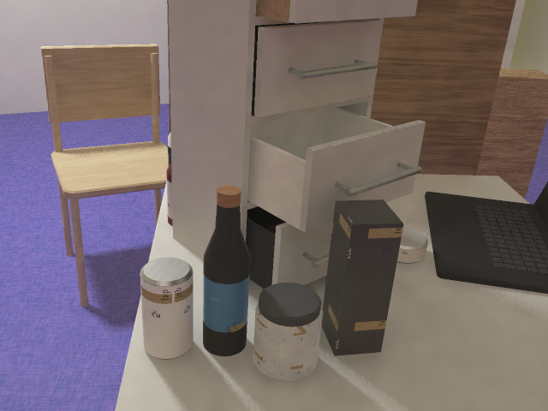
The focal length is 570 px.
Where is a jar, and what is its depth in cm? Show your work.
Location: (287, 331)
Endpoints: (285, 380), (290, 283)
Apparent size = sqrt((290 - 285)^2 + (380 - 283)^2) = 97 px
True size ≈ 12.2 cm
Distance = focal length * true size / apparent size = 570 * 12.2 / 97 = 71.7 cm
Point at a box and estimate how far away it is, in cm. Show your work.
Location: (360, 275)
Endpoints: (352, 353), (371, 200)
Apparent size = sqrt((371 - 352)^2 + (353 - 200)^2) = 154 px
True size ≈ 21.2 cm
Distance = focal length * true size / apparent size = 570 * 21.2 / 154 = 78.5 cm
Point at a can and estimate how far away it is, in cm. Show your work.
Location: (167, 307)
Endpoints: (166, 257), (166, 359)
Apparent size = 359 - 257 = 102 px
True size ≈ 13.3 cm
Distance = focal length * true size / apparent size = 570 * 13.3 / 102 = 74.3 cm
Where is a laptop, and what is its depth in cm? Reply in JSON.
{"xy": [490, 241], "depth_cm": 108.0}
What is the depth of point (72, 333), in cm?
192.2
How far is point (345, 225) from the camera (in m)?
0.711
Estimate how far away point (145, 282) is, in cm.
70.1
